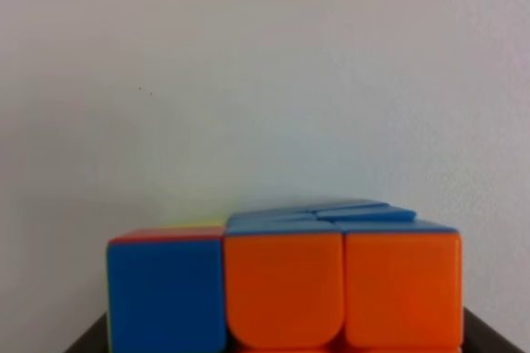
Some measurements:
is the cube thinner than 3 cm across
Yes
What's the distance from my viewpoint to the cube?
The cube has a depth from the camera of 8.5 cm.
